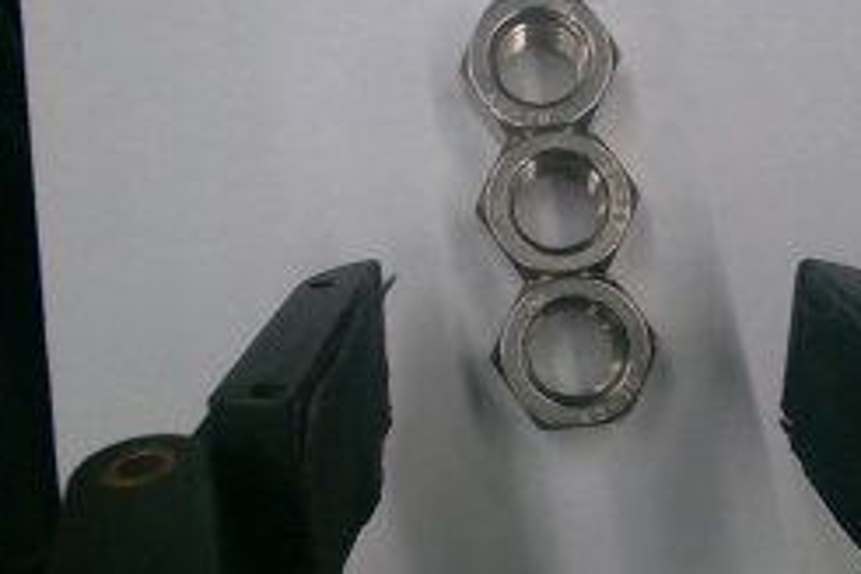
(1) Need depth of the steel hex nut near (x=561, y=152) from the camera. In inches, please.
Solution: Looks like 4.3 in.
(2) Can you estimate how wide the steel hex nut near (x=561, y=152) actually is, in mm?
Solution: 21 mm
